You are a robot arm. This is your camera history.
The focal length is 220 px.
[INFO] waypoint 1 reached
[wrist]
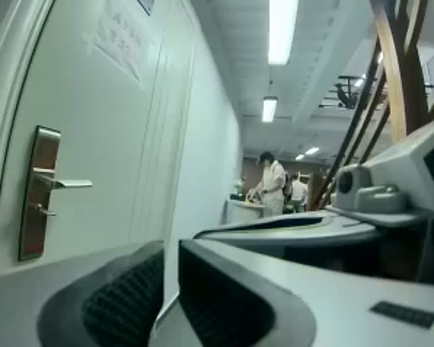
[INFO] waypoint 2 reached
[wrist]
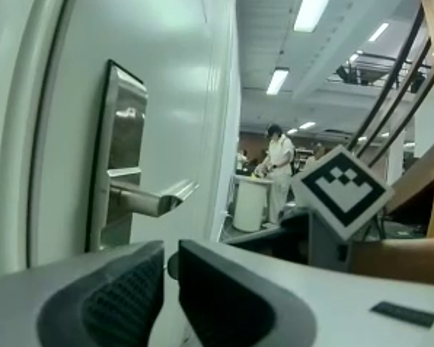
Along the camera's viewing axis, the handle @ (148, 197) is 0.7 ft out.
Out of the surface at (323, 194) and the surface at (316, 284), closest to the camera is the surface at (316, 284).
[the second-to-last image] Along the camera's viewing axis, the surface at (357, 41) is 5.3 ft out.
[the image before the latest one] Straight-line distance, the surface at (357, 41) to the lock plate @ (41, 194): 7.8 ft.
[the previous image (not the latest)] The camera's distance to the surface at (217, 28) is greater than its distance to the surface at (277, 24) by 1.6 ft.
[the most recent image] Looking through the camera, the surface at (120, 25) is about 0.5 ft away.
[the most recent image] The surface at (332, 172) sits 0.6 ft from the camera.
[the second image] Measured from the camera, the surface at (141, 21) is 0.7 ft away.
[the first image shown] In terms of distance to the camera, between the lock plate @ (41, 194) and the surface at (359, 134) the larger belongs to the surface at (359, 134).
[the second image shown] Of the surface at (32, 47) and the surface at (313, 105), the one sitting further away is the surface at (313, 105).
